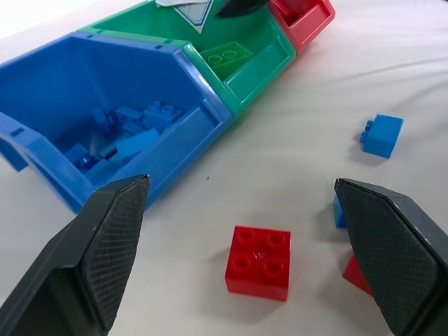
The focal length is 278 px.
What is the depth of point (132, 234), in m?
0.084
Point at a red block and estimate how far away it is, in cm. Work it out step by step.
Position in the image: (257, 261)
Edge pixels: (255, 296), (262, 228)
Size in pixels = √((262 − 255)² + (296 − 228)²) = 68 px
Physical size ≈ 3.5 cm
Distance = focal length × physical size ÷ size in pixels = 278 × 3.5 ÷ 68 = 14.3 cm
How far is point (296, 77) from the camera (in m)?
0.304
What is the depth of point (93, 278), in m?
0.061
